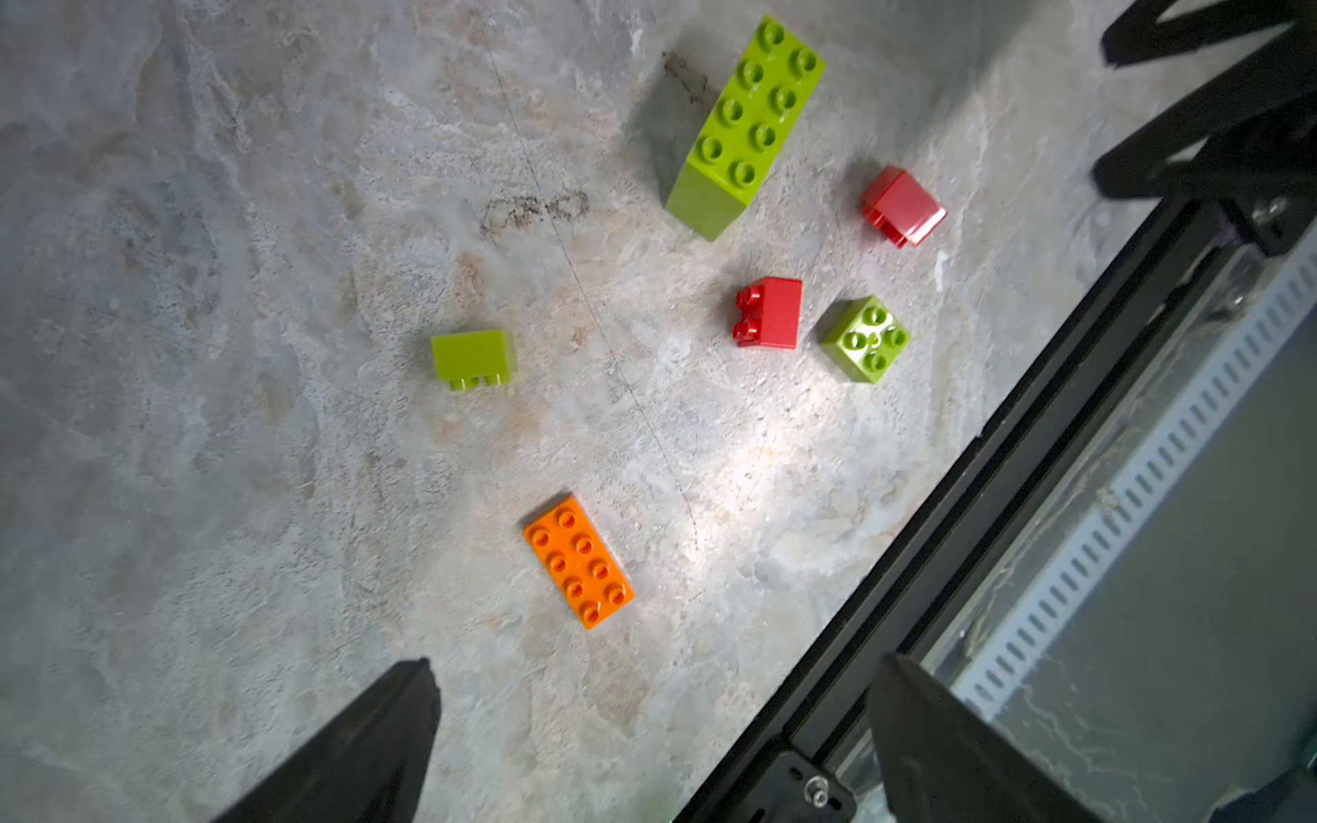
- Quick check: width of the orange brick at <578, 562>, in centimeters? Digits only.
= 3.3
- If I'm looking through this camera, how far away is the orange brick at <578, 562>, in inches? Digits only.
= 9.8
